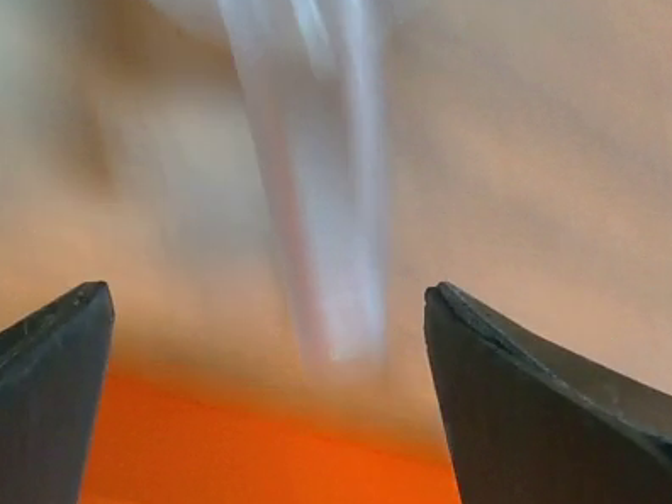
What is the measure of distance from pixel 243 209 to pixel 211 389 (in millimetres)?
74

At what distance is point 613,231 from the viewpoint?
0.641ft

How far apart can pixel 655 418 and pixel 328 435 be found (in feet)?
0.557

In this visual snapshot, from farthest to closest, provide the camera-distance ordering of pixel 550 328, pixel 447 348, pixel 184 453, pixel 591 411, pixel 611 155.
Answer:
1. pixel 550 328
2. pixel 184 453
3. pixel 611 155
4. pixel 447 348
5. pixel 591 411

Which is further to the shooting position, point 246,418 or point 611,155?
point 246,418

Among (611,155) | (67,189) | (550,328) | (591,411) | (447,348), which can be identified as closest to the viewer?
(591,411)

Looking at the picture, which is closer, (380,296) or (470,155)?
(470,155)

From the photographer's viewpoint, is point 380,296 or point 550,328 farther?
point 550,328

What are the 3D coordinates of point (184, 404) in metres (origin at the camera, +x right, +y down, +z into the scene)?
(-0.048, 0.048, 0.210)

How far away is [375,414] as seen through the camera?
9.34 inches

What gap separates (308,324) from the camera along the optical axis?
20.1 centimetres

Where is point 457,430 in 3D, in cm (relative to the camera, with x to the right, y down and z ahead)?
(2.2, 3.3, 12.9)

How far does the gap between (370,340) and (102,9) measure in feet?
0.412

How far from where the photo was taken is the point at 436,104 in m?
0.158

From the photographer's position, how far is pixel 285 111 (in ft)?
0.499

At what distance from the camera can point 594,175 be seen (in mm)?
180

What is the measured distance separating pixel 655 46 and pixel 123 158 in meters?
0.126

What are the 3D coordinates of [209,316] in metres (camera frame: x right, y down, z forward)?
(-0.037, 0.019, 0.193)

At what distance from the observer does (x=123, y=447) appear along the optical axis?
0.186 m

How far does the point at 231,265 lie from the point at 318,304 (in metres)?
0.030

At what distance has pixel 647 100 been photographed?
0.167m

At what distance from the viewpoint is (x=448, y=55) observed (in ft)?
0.492

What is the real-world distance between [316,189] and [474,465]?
77mm
